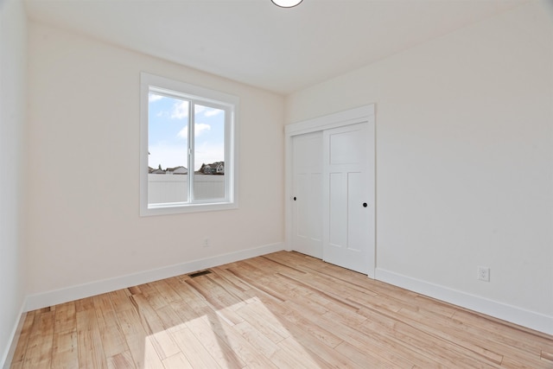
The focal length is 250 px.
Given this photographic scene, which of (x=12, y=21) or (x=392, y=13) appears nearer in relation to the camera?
(x=12, y=21)

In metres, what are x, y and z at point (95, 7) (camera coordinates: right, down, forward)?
(-1.54, -1.51, 2.14)

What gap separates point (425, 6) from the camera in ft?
6.92

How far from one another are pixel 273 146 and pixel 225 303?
2.56 metres

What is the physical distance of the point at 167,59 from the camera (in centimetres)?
303

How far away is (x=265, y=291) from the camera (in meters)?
2.72

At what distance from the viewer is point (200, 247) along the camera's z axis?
11.1 ft

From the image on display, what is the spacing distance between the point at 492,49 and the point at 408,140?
101 cm

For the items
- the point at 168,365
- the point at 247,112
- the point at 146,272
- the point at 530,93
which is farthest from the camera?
the point at 247,112

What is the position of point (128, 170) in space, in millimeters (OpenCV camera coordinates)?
(-1657, -155, 2814)

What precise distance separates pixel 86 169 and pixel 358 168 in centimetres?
311

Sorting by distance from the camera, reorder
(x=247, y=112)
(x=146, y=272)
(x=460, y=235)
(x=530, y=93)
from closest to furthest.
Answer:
(x=530, y=93) < (x=460, y=235) < (x=146, y=272) < (x=247, y=112)

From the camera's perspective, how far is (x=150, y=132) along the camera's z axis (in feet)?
10.1

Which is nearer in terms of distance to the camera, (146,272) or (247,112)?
(146,272)

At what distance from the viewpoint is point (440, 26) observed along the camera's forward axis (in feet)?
7.83

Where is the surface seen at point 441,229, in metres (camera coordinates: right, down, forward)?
(1.68, 0.46, 2.57)

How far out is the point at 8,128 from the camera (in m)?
1.69

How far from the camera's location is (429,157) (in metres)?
2.64

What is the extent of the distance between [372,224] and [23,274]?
3514 millimetres

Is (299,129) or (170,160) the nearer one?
(170,160)

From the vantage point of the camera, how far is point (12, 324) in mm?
1812

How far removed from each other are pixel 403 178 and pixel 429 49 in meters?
1.37

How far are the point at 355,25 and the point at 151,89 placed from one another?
2375 millimetres
